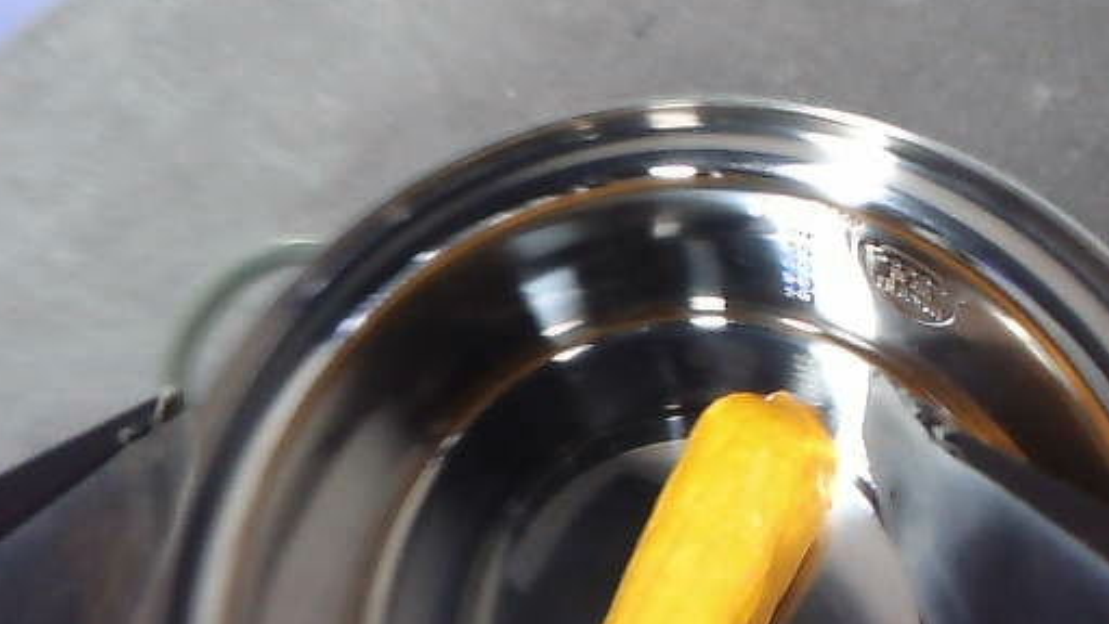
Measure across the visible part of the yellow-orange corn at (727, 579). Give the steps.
Physical size ≈ 3.9 cm
Endpoints: (639, 535), (780, 606)
Size in the image = √((780 − 639)² + (606 − 535)²) = 158 px
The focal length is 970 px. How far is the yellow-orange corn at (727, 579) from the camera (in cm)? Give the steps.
Depth = focal length × physical size / size in the image = 970 × 3.9 / 158 = 23.9 cm
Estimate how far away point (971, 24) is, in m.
0.423
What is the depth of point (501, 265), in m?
0.271
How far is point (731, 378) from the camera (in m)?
0.290
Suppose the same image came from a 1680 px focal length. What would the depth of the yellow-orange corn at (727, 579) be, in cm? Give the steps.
Depth = focal length × physical size / size in the image = 1680 × 3.9 / 158 = 41.5 cm
